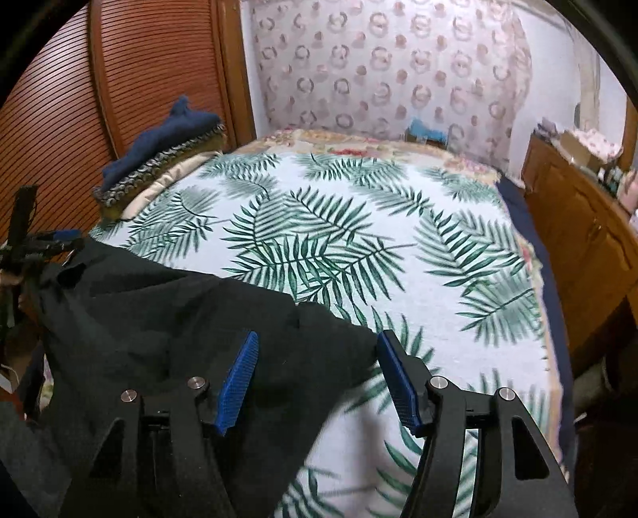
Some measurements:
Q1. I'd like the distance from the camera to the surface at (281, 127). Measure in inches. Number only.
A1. 82.4

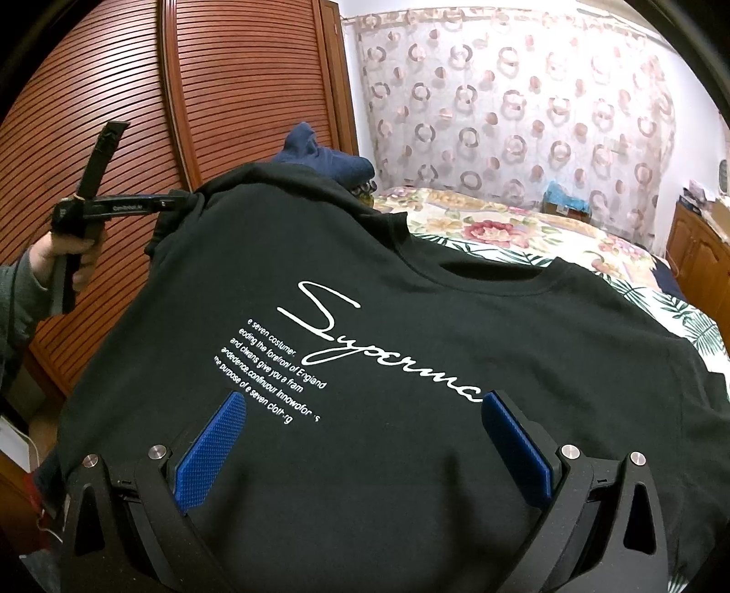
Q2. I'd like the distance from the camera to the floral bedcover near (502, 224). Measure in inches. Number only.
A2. 39.5

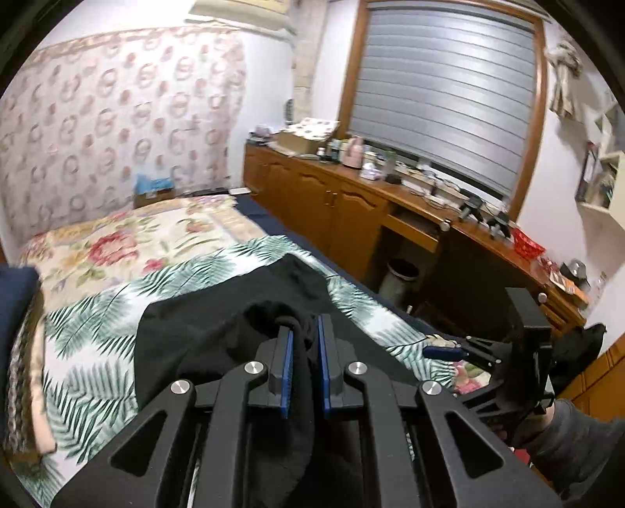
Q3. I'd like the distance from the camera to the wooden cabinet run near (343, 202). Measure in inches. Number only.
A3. 57.7

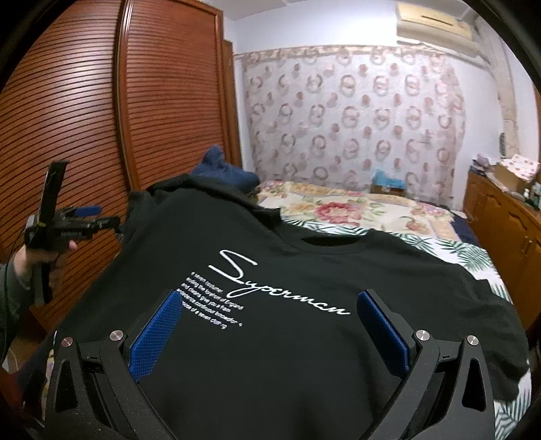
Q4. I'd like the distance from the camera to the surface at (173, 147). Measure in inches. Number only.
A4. 41.1

